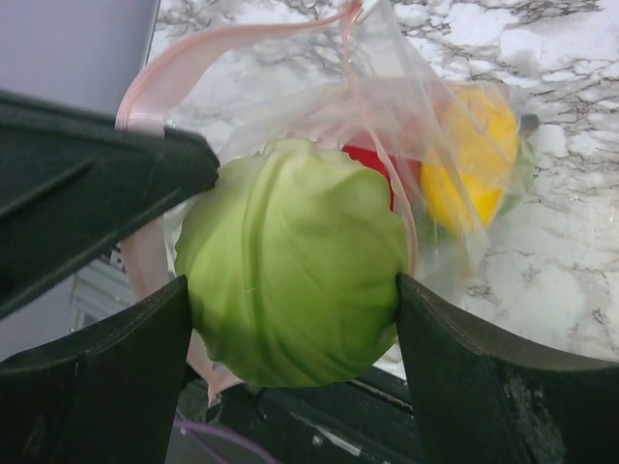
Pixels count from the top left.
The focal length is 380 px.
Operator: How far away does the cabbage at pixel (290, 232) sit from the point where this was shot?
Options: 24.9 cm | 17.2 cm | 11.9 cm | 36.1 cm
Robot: 11.9 cm
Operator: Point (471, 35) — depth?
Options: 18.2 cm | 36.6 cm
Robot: 36.6 cm
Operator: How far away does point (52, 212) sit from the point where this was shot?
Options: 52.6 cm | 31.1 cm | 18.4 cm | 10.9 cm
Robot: 10.9 cm
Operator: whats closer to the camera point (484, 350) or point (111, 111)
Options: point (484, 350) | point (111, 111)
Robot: point (484, 350)
